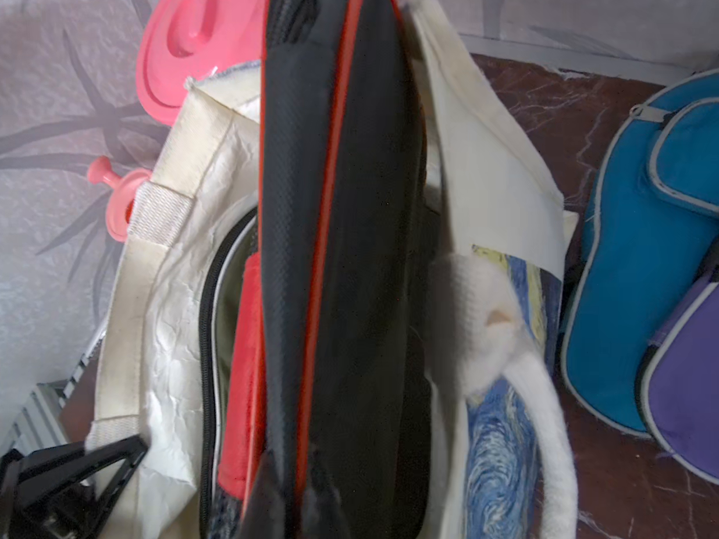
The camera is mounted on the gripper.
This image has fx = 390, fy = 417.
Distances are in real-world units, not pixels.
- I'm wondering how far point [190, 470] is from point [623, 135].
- Straight line: 16.8 inches.
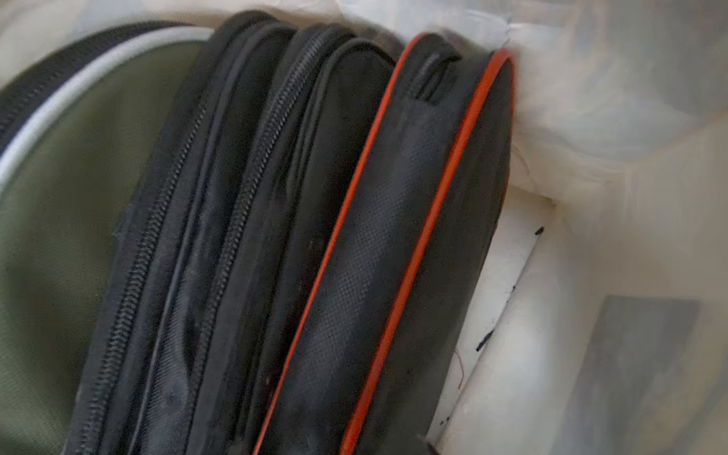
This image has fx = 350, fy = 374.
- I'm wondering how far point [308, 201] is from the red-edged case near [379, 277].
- Straight line: 1.2 inches.
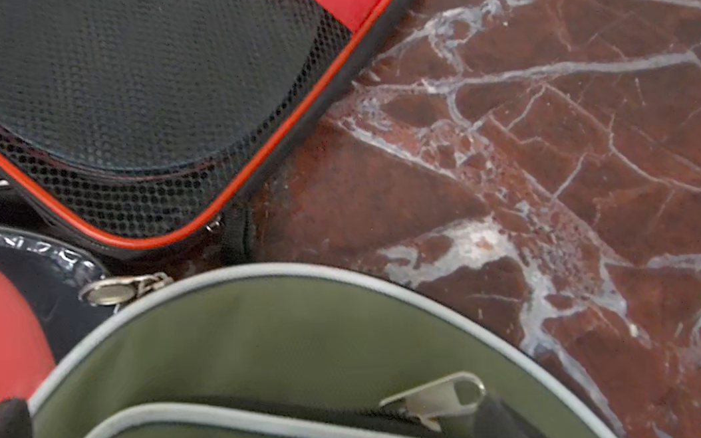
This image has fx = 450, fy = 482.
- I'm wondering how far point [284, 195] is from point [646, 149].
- Straight line: 6.2 inches.
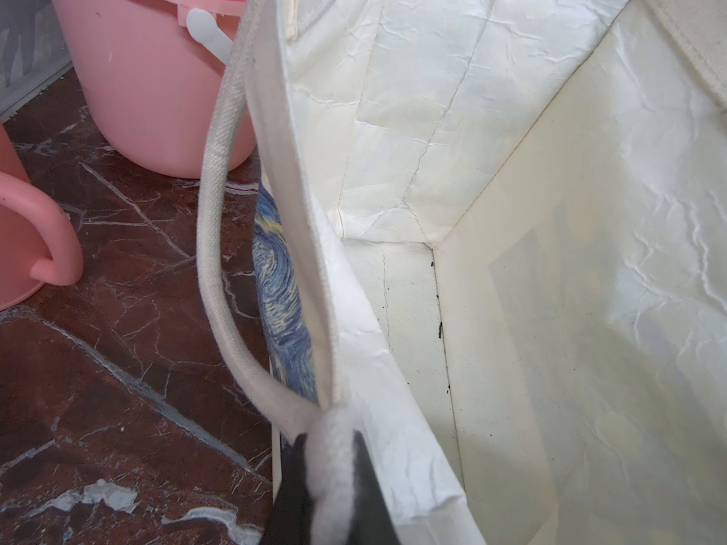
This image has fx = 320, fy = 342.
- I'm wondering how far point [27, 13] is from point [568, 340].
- Straight line: 25.2 inches.
